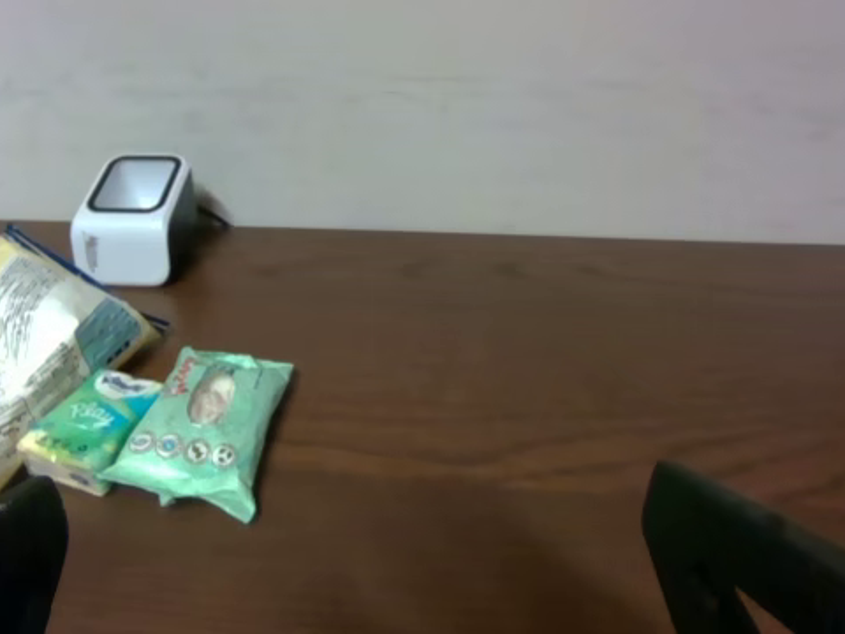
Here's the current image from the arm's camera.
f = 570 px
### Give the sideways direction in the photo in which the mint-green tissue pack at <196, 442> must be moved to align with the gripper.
right

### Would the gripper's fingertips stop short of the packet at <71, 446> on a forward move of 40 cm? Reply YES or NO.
NO

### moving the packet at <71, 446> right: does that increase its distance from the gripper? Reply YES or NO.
NO

